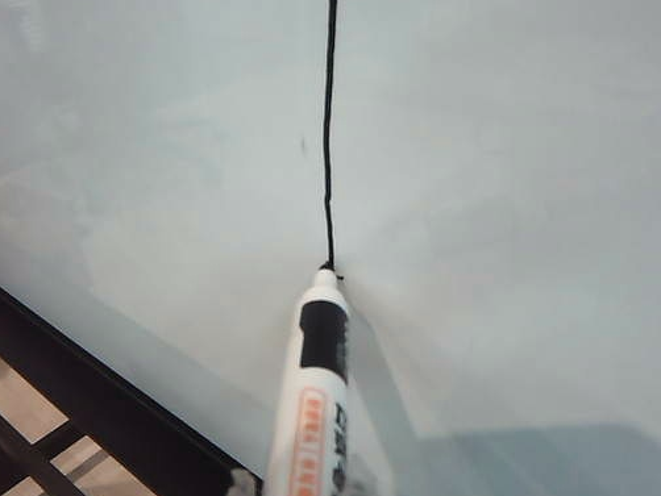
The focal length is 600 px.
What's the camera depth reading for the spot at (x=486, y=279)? Close to 15.0 cm.
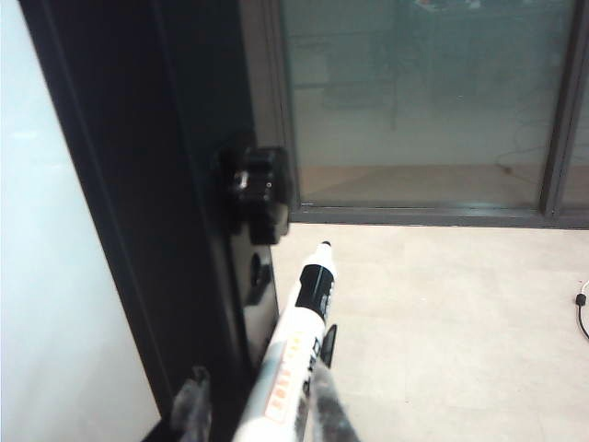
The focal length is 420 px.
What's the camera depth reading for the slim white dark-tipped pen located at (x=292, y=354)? Close to 10.5 cm.
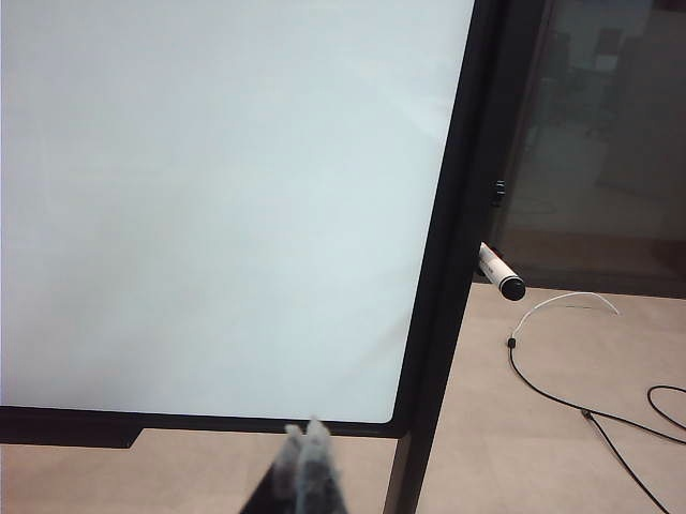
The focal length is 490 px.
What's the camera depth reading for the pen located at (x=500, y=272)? Close to 32.6 cm.
